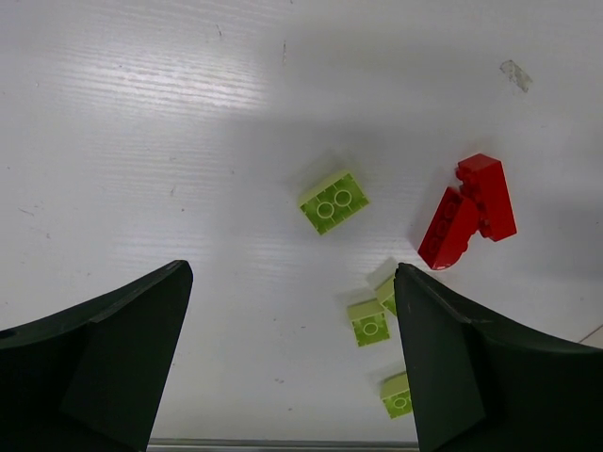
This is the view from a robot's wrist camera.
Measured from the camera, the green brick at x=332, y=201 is 28.1 cm away.
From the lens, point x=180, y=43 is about 25.2 cm away.
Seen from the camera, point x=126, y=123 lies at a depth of 26.9 cm.
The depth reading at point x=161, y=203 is 29.2 cm.
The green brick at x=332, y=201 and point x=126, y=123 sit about 16.2 cm from each other.
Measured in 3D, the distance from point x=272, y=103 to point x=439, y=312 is 21.7 cm.
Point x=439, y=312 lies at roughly 9.4 cm from the camera.
